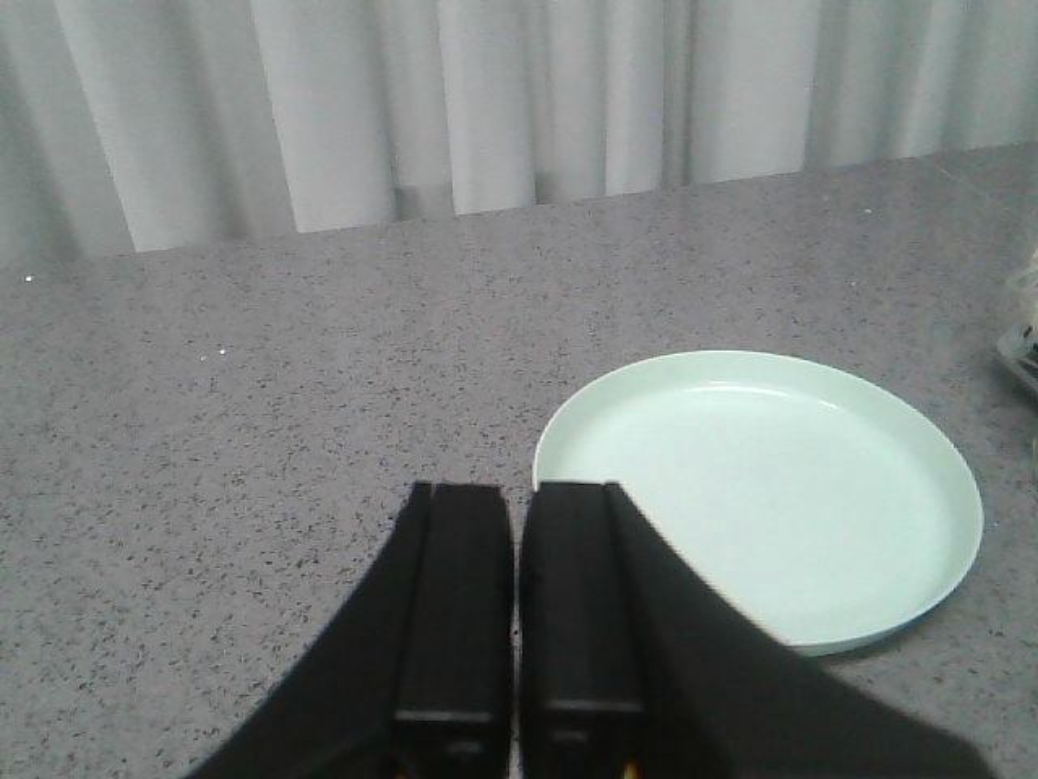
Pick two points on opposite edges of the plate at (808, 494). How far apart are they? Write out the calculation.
True size ≈ 18.2 cm
Opposite edges: (608, 373), (951, 590)
Size in the image = √((951 - 608)² + (590 - 373)²) = 406 px
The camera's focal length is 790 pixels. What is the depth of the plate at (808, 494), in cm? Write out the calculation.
Depth = focal length × true size / size in the image = 790 × 18.2 / 406 = 35.4 cm
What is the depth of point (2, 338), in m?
0.54
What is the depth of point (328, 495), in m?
0.38
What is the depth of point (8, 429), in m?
0.45
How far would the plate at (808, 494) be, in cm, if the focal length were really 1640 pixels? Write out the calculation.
Depth = focal length × true size / size in the image = 1640 × 18.2 / 406 = 73.5 cm
